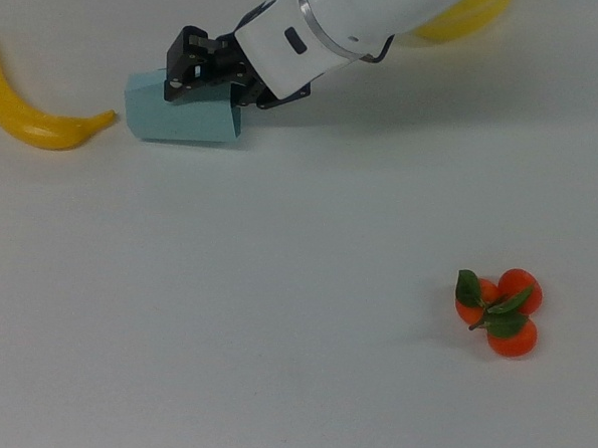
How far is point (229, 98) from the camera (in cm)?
87.4
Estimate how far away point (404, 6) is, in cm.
64.4
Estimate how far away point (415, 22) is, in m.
0.667
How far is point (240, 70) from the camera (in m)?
0.789
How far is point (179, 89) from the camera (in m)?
0.832
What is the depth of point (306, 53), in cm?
69.1
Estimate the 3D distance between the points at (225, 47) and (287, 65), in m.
0.116
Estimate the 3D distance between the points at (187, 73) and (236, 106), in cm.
7.1
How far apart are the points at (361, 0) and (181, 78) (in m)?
0.234
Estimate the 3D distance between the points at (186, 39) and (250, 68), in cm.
6.3
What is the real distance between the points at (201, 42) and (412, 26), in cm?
19.8
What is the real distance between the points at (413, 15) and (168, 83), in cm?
28.4
